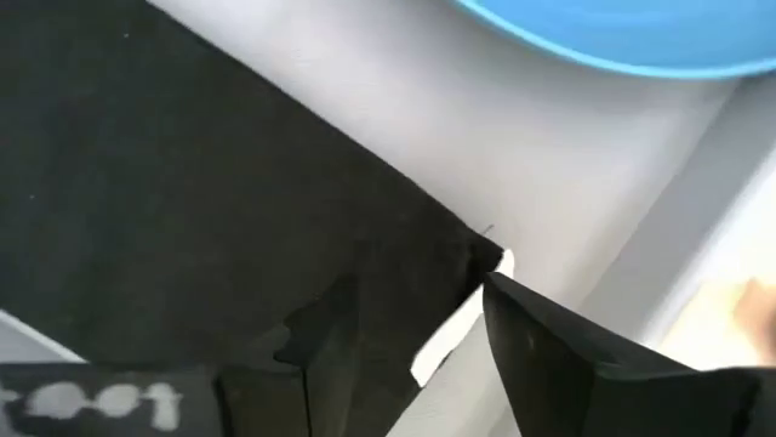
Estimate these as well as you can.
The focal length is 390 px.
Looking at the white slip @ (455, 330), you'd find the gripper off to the left in this shot.
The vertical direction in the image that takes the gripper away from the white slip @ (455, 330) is up.
